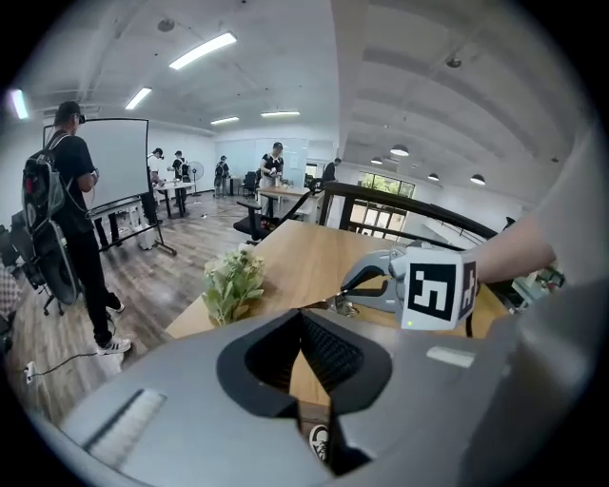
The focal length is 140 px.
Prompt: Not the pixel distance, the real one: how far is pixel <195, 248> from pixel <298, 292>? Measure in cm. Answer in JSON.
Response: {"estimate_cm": 206.5}

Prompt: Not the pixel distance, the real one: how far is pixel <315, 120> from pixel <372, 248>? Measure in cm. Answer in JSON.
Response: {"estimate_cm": 563.6}

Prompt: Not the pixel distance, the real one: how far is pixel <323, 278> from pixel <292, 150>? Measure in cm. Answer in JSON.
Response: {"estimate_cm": 577.4}

